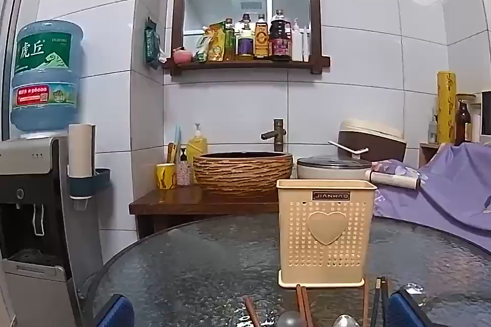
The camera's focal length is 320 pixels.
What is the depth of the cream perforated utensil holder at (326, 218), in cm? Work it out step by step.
Real size: about 13.1 cm
Edges: (279, 233), (369, 233)
Size in pixels = 369 - 279 = 90 px
Depth = focal length * real size / size in pixels = 320 * 13.1 / 90 = 46.6 cm
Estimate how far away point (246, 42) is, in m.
1.275
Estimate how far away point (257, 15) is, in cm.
128.9
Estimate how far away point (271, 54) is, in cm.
128.2
